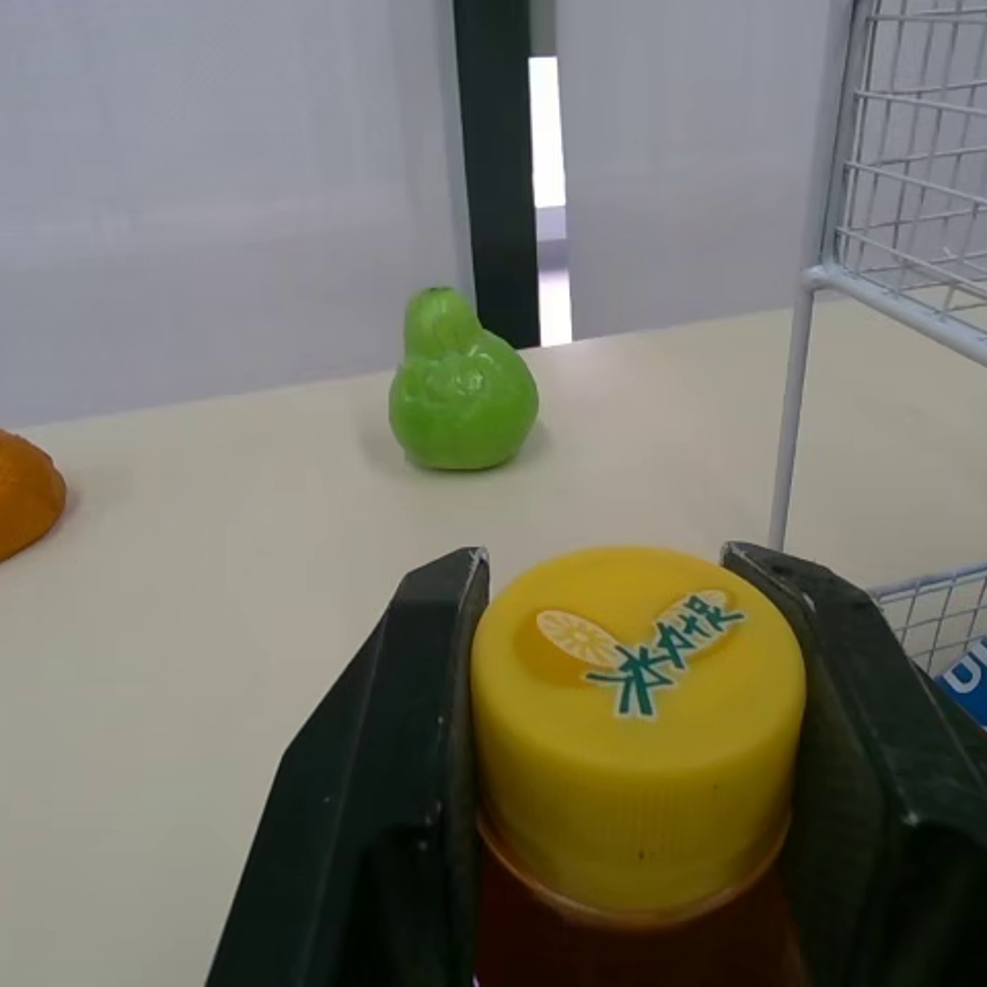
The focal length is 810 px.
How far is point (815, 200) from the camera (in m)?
0.178
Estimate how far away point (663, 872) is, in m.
0.067
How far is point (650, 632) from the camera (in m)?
0.075
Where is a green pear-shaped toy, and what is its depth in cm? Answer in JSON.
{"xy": [461, 391], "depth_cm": 38.5}
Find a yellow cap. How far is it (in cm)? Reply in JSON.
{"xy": [640, 677], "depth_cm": 7.0}
